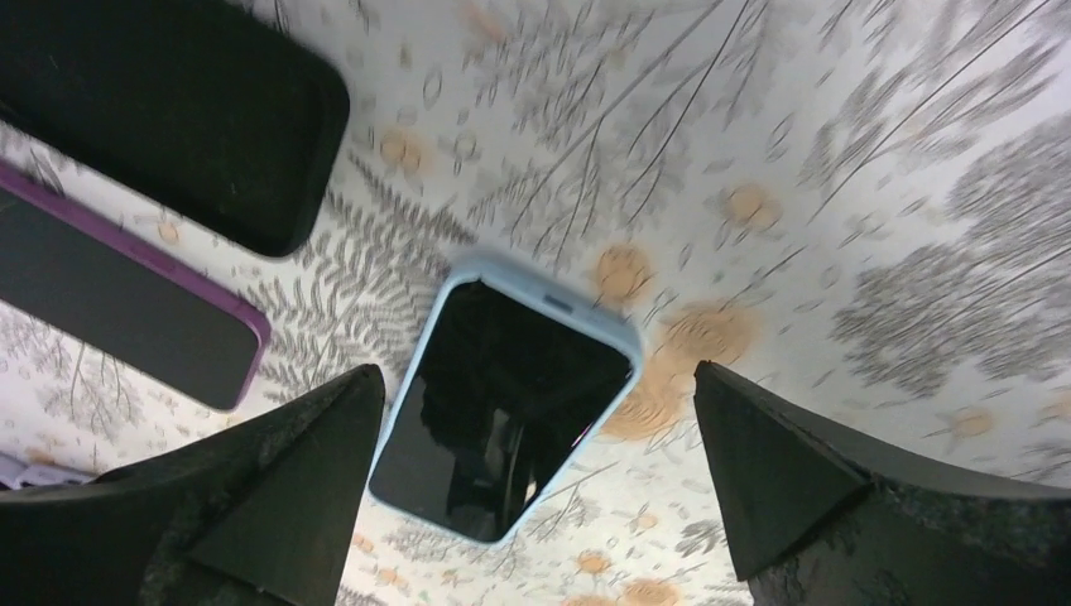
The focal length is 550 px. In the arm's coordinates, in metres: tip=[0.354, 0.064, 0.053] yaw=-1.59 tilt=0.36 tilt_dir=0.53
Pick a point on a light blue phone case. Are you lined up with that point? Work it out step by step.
Light blue phone case: pixel (510, 278)
Where the gripper would land: (565, 287)
Gap right in the image ~ -0.018 m
Gap up in the image ~ 0.004 m
Image right, in the arm's axes = (cos(yaw), sin(yaw)) = (cos(-1.59), sin(-1.59)) = (-0.019, -1.000)
Image up, in the arm's axes = (-sin(yaw), cos(yaw)) = (1.000, -0.019)
Move = gap right * image right + gap up * image up = -0.018 * (-0.019, -1.000) + 0.004 * (1.000, -0.019) = (0.004, 0.018) m
Goal = tip + move = (0.354, 0.064) + (0.004, 0.018) = (0.358, 0.082) m
Length of the move = sqrt(0.004**2 + 0.018**2) = 0.018 m
Lined up (within 0.02 m)? 0.018 < 0.02, so yes
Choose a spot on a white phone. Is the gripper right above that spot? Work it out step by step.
White phone: pixel (526, 366)
Where the gripper would land: (565, 287)
Gap right in the image ~ -0.012 m
Gap up in the image ~ -0.030 m
Image right, in the arm's axes = (cos(yaw), sin(yaw)) = (cos(-1.59), sin(-1.59)) = (-0.019, -1.000)
Image up, in the arm's axes = (-sin(yaw), cos(yaw)) = (1.000, -0.019)
Move = gap right * image right + gap up * image up = -0.012 * (-0.019, -1.000) + (-0.030) * (1.000, -0.019) = (-0.030, 0.013) m
Goal = tip + move = (0.354, 0.064) + (-0.030, 0.013) = (0.324, 0.077) m
Length of the move = sqrt((-0.030)**2 + 0.013**2) = 0.033 m
Lined up (within 0.02 m)? 0.033 >= 0.02, so no
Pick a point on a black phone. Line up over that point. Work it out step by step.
Black phone: pixel (87, 278)
Where the gripper would land: (565, 287)
Gap right in the image ~ -0.195 m
Gap up in the image ~ -0.010 m
Image right, in the arm's axes = (cos(yaw), sin(yaw)) = (cos(-1.59), sin(-1.59)) = (-0.019, -1.000)
Image up, in the arm's axes = (-sin(yaw), cos(yaw)) = (1.000, -0.019)
Move = gap right * image right + gap up * image up = -0.195 * (-0.019, -1.000) + (-0.010) * (1.000, -0.019) = (-0.006, 0.195) m
Goal = tip + move = (0.354, 0.064) + (-0.006, 0.195) = (0.348, 0.259) m
Length of the move = sqrt((-0.006)**2 + 0.195**2) = 0.195 m
Lined up already (within 0.02 m)? 0.195 >= 0.02, so no
